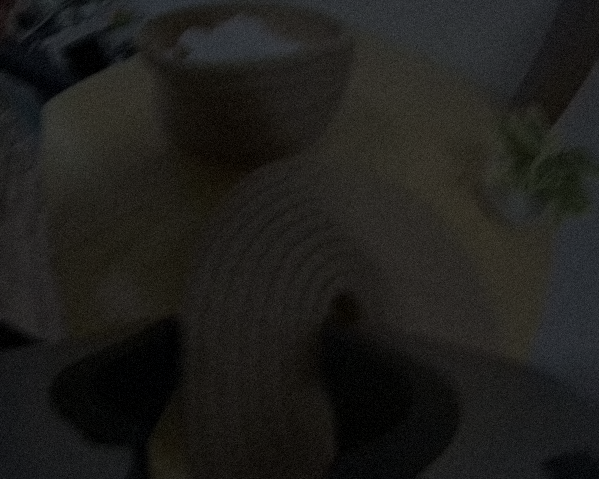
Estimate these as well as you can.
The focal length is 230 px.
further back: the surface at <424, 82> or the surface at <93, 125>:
the surface at <424, 82>
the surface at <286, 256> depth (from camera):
10.5 centimeters
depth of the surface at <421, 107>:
23.5 centimeters
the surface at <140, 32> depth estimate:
11.7 centimeters
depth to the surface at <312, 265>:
10.6 centimeters
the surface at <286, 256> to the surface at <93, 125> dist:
26.9 centimeters
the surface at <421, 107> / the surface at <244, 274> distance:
27.4 centimeters
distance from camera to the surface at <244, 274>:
10.0 centimeters
